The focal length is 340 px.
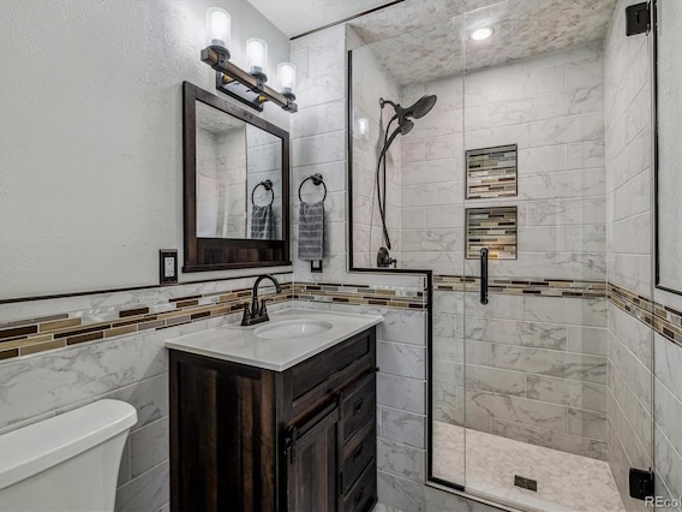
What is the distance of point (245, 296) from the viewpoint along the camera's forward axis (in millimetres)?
1667

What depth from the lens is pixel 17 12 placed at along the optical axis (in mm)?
922

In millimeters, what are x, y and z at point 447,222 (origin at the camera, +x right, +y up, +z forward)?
(670, 208, 2138)

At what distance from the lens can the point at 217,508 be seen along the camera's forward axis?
1184 mm

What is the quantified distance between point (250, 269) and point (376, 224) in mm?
813

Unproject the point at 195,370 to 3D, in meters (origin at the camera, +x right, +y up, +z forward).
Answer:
(-0.54, -0.43, 1.25)

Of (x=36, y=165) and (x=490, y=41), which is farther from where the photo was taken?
(x=490, y=41)

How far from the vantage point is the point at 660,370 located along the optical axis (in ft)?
3.81

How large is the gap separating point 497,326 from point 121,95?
2.23m

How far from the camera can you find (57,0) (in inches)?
39.4

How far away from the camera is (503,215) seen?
2.12 metres

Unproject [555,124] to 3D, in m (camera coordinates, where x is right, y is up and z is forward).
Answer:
(1.27, 0.78, 2.01)

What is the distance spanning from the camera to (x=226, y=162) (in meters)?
1.57

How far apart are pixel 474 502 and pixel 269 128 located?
2098mm

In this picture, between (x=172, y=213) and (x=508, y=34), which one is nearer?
(x=172, y=213)

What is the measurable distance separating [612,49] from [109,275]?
252 centimetres

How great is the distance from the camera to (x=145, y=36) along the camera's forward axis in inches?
48.5

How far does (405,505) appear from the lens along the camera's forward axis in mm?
1685

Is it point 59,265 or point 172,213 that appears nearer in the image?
point 59,265

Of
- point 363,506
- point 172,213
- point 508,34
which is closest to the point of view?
point 172,213

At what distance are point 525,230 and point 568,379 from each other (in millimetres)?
920

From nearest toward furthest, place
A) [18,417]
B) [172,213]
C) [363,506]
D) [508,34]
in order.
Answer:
[18,417] → [172,213] → [363,506] → [508,34]

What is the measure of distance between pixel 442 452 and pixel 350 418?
2.08 ft
